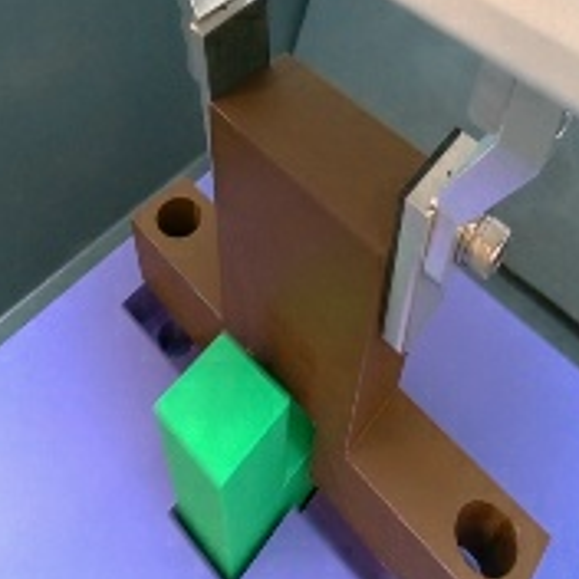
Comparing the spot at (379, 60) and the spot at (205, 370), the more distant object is the spot at (379, 60).
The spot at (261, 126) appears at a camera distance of 13.4 centimeters.
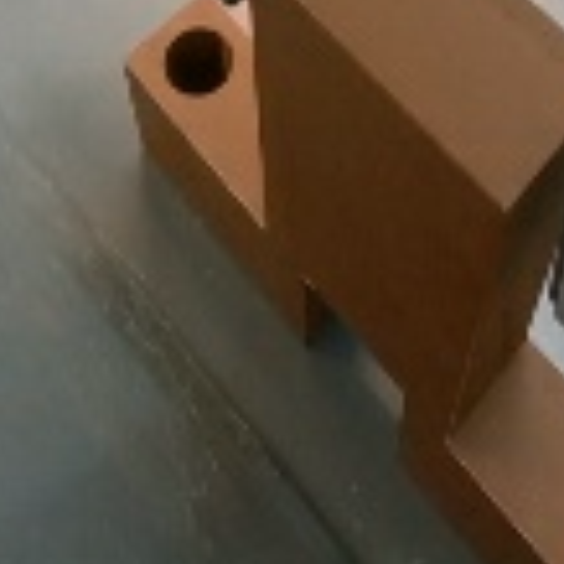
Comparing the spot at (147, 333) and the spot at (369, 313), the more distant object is the spot at (147, 333).
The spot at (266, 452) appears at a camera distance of 21.5 centimeters.
